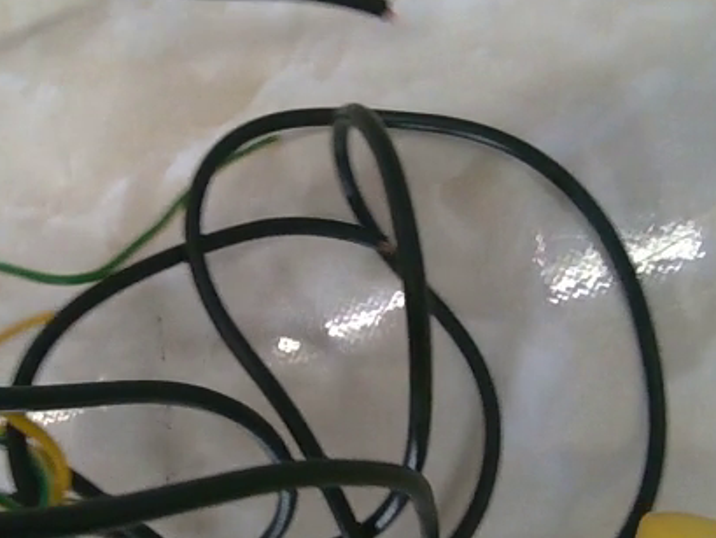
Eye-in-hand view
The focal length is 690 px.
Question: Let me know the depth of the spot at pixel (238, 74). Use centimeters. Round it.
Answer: Around 13 cm.

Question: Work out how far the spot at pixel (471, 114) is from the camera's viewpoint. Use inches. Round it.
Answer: It's roughly 5 in from the lens.

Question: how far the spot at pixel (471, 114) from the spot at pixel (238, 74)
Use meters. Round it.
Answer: It comes to 0.05 m.

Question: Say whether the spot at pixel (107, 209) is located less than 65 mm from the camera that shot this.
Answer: No

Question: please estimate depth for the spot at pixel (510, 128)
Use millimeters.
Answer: Estimated at 128 mm.

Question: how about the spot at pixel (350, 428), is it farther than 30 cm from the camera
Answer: No

